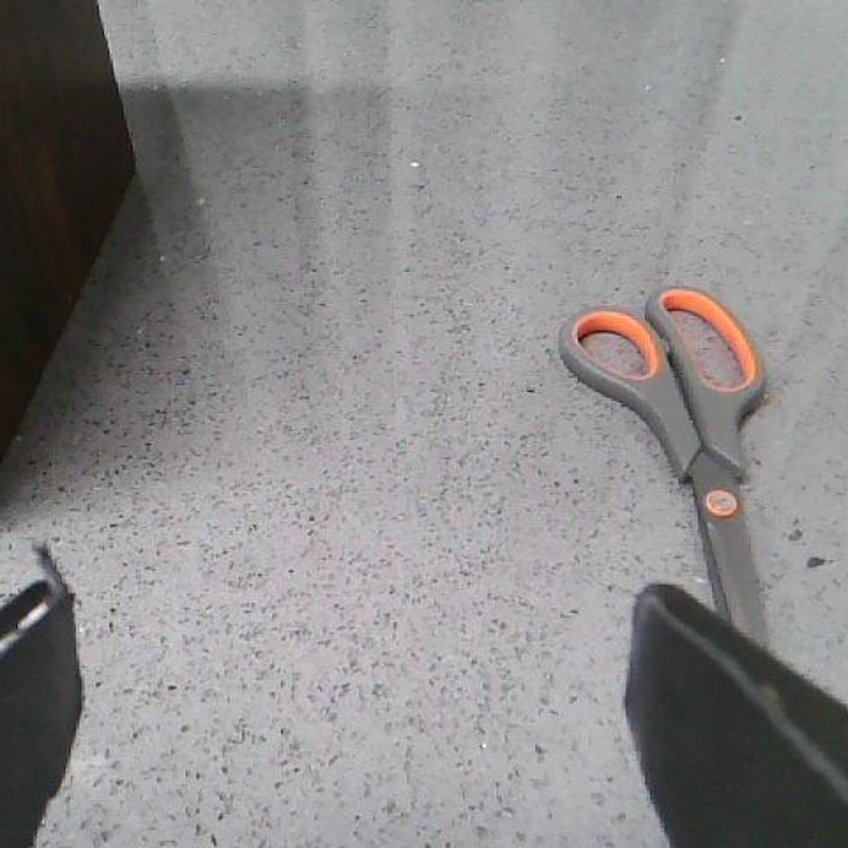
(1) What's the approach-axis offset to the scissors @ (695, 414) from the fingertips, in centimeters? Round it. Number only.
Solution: 21
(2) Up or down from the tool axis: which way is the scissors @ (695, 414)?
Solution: down
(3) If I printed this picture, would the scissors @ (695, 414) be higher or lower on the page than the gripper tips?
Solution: higher
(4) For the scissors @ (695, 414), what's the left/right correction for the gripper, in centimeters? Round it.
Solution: right: 13
